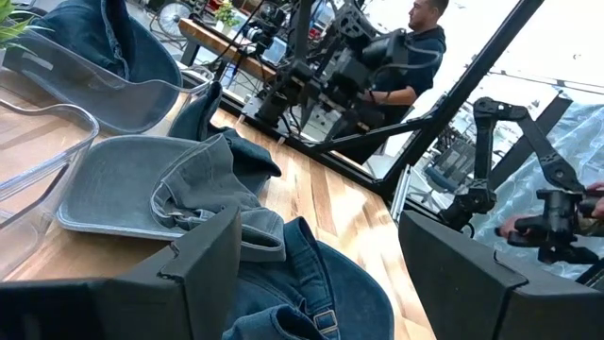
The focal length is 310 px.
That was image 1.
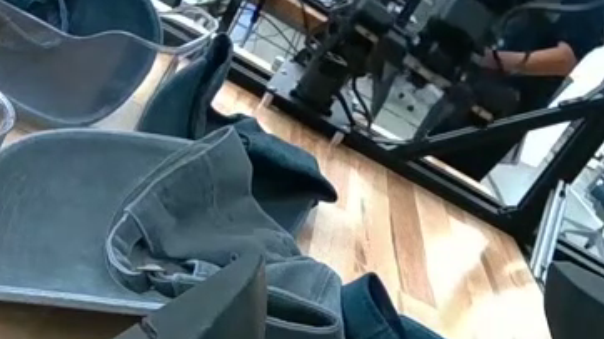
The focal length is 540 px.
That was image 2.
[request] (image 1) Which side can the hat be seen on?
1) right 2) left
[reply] 2) left
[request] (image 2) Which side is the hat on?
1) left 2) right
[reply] 1) left
